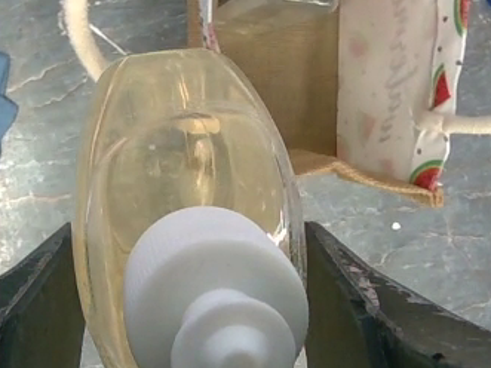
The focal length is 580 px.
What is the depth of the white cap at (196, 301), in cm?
10.5
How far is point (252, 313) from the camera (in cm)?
9.4
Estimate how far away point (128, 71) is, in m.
0.15
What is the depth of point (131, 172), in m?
0.13
